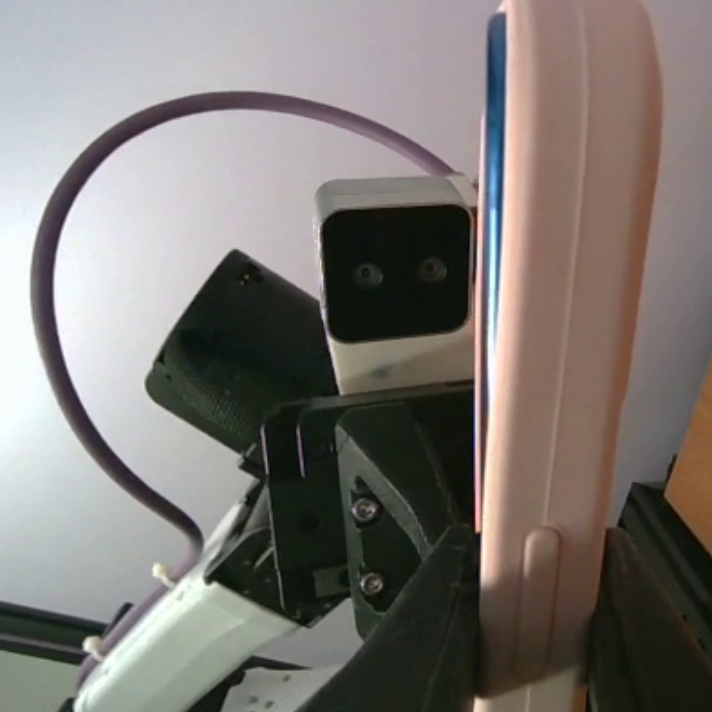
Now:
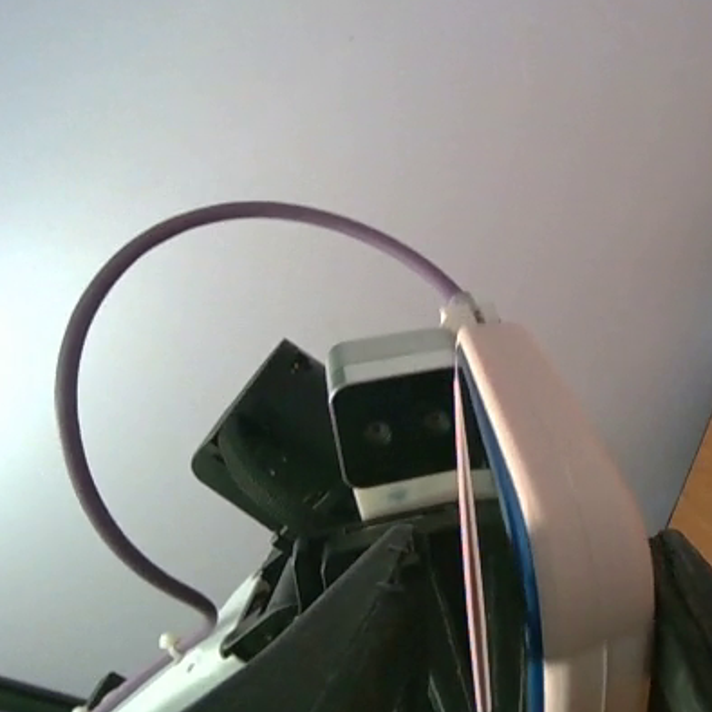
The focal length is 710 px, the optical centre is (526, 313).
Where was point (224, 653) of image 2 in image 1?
[207, 579]
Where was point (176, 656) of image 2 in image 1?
[170, 585]
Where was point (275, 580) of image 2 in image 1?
[252, 507]
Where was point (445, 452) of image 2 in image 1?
moved
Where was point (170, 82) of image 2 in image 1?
[129, 4]
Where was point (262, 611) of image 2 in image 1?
[239, 535]
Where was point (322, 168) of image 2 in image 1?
[298, 84]
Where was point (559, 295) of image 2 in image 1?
hidden
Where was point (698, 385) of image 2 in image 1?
out of view
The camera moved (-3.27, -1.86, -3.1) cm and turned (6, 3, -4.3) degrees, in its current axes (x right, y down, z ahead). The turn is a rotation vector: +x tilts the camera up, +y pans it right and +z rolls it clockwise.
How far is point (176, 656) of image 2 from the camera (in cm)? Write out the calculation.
In image 1: (170, 585)
Lens distortion: small
With the camera's turn undone = (170, 585) rotated by (-6, -3, 4.3) degrees = (80, 652)
Disparity in x = 80 - 176 = -96 px
Pixels from centre = 80 - 526 = -446 px
Depth = (focal length · move right - pixels from centre · move ahead) / disparity = (710 · (-3.27) - (-446) · (-3.1)) / (-96) = (-2321.7 - 1382.6) / (-96) = -3704.3 / (-96) = 38.6 cm
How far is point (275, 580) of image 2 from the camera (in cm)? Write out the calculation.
In image 1: (252, 507)
Lens distortion: small
With the camera's turn undone = (252, 507) rotated by (-6, -3, 4.3) degrees = (180, 571)
Disparity in x = 180 - 275 = -95 px
Pixels from centre = 180 - 526 = -346 px
Depth = (focal length · move right - pixels from centre · move ahead) / disparity = (710 · (-3.27) - (-346) · (-3.1)) / (-95) = (-2321.7 - 1072.6) / (-95) = -3394.3 / (-95) = 35.7 cm
